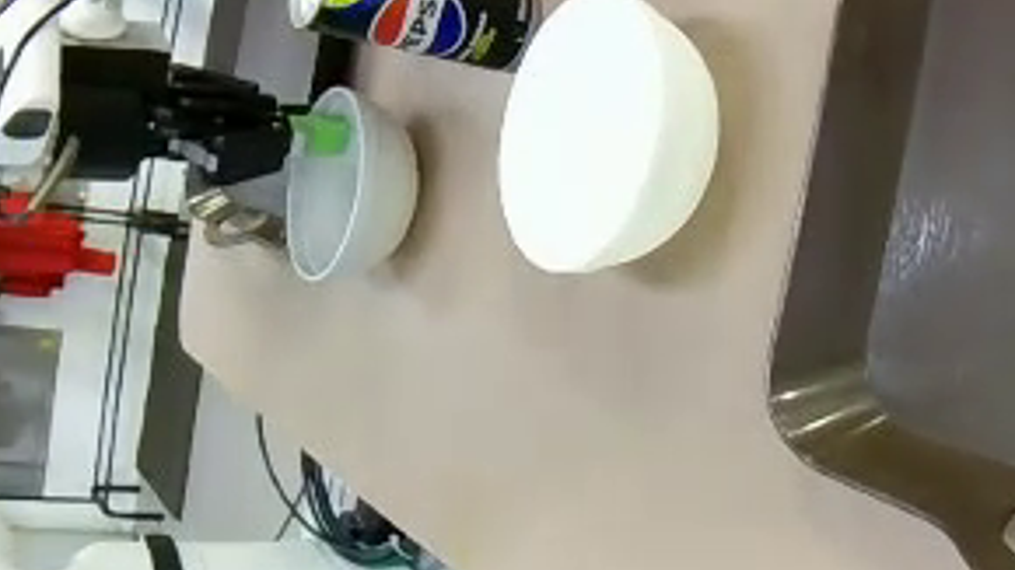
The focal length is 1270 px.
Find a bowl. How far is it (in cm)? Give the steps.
Position in the image: (348, 204)
Edge pixels: (353, 92), (353, 274)
Apparent size = 274 - 92 = 182 px
Actual size ≈ 10.3 cm
Distance = focal length × actual size / apparent size = 1270 × 10.3 / 182 = 71.9 cm
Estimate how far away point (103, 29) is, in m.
0.64
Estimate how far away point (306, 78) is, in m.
0.83
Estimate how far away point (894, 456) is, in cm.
38.1
